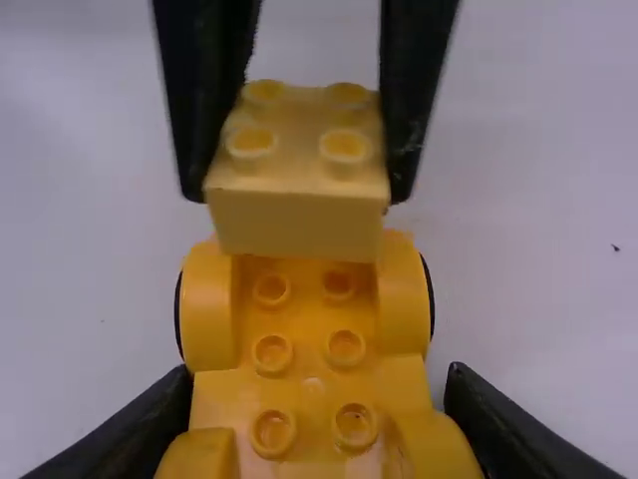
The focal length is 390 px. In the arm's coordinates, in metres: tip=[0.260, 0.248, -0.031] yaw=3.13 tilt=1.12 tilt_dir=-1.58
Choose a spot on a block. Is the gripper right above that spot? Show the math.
Block: at (298, 216)
Spot straight below the gripper: (323, 387)
Gap right in the image ≈ -0.004 m
Gap up in the image ≈ 0.017 m
Image right, in the arm's axes = (cos(yaw), sin(yaw)) = (cos(3.13), sin(3.13)) = (-1.000, 0.012)
Image up, in the arm's axes = (-sin(yaw), cos(yaw)) = (-0.012, -1.000)
Move = gap right × image right + gap up × image up = -0.004 × (-1.000, 0.012) + 0.017 × (-0.012, -1.000) = (0.004, -0.017) m
Goal = tip + move = (0.260, 0.248) + (0.004, -0.017) = (0.264, 0.231) m
Distance to move = √(0.004² + (-0.017)²) = 0.017 m
Lined up (within 0.02 m)? 0.017 < 0.02, so yes
